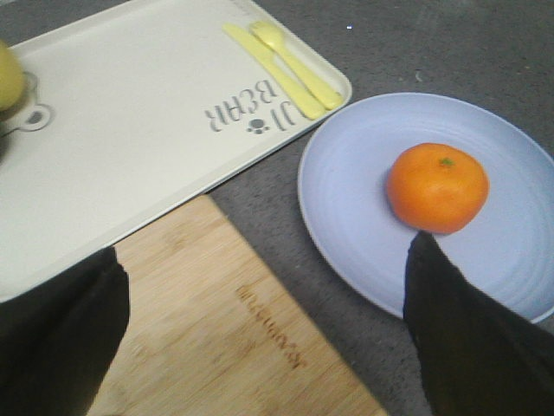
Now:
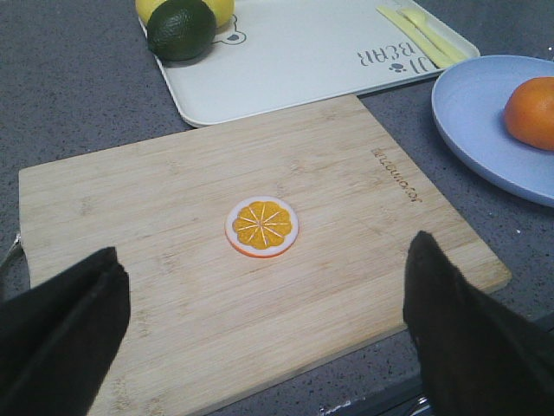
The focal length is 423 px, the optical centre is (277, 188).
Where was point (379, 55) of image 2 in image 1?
[233, 108]
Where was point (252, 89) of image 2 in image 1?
[70, 209]
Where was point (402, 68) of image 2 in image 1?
[264, 126]
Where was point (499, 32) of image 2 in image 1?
[370, 40]
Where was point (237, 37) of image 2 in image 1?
[40, 116]
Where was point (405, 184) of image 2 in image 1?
[283, 339]
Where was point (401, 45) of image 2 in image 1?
[258, 86]
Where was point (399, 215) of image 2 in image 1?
[280, 399]
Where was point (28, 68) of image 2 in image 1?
out of view
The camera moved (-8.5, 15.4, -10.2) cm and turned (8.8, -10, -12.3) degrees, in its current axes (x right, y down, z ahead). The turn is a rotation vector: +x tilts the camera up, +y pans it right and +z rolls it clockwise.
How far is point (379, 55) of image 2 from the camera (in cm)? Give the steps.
In image 1: (233, 108)
Lens distortion: small
With the camera's turn undone = (233, 108) rotated by (-8.8, 10, 12.3) degrees = (318, 174)
Shift in y = 174 - 55 = 119 px
Pixels from centre = 174 - 188 = -14 px
Depth = (focal length · move down - pixels from centre · move ahead) / shift = (423 · 15.4 - (-14) · (-10.2)) / 119 = (6514.2 - 142.8) / 119 = 6371.4 / 119 = 53.5 cm
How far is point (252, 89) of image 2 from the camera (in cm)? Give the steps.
In image 1: (70, 209)
Lens distortion: small
With the camera's turn undone = (70, 209) rotated by (-8.8, 10, 12.3) degrees = (146, 236)
Shift in y = 236 - 89 = 147 px
Pixels from centre = 236 - 188 = 48 px
Depth = (focal length · move down - pixels from centre · move ahead) / shift = (423 · 15.4 - 48 · (-10.2)) / 147 = (6514.2 - (-489.6)) / 147 = 7003.8 / 147 = 47.6 cm
